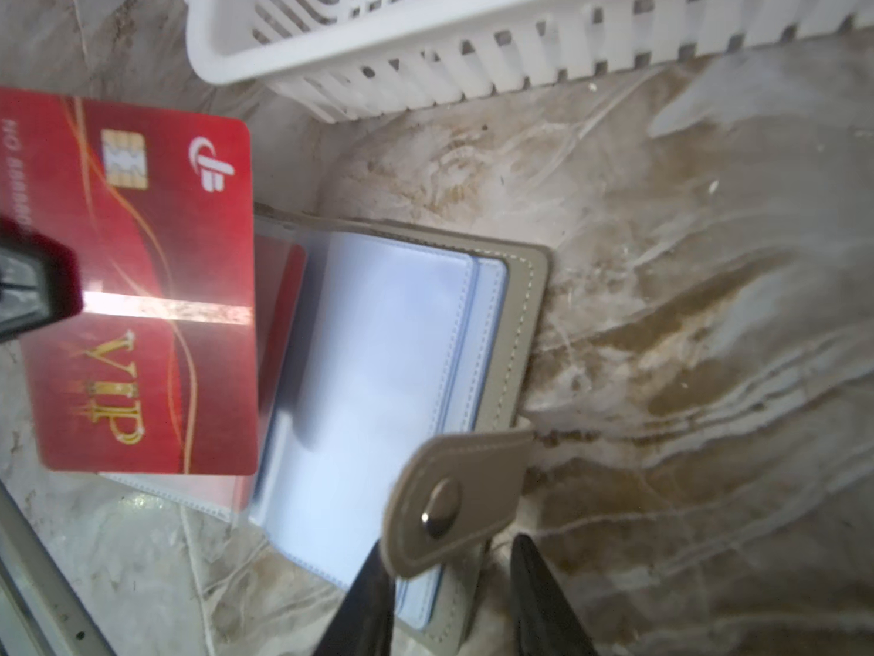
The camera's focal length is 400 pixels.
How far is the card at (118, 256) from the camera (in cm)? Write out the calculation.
Actual size ≈ 8.3 cm
Edges: (115, 103), (123, 472)
Apparent size = sqrt((123 - 115)^2 + (472 - 103)^2) = 369 px
Distance from the camera = focal length * actual size / apparent size = 400 * 8.3 / 369 = 9.0 cm
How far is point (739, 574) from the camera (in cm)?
8.5
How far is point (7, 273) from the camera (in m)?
0.085
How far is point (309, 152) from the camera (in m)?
0.147
